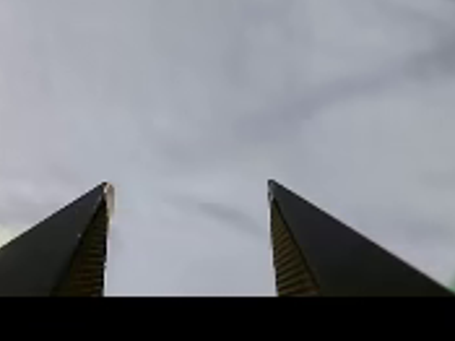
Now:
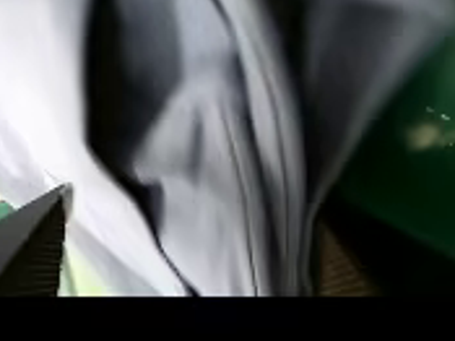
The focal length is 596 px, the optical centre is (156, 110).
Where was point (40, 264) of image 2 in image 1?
on the gripper
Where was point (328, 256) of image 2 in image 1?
on the gripper
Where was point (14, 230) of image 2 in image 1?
on the gripper
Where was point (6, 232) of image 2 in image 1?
on the gripper
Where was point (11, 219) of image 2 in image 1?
on the gripper
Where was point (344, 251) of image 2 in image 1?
on the gripper
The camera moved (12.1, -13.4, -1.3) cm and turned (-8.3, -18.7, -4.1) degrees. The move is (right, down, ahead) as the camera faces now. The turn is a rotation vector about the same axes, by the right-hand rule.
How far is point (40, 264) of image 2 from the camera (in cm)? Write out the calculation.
Match in image 1: it moves with the camera, so can't triangulate
Estimated depth ≈ 14.2 cm
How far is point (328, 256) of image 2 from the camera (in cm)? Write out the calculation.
Match in image 1: it moves with the camera, so can't triangulate
Estimated depth ≈ 14.6 cm
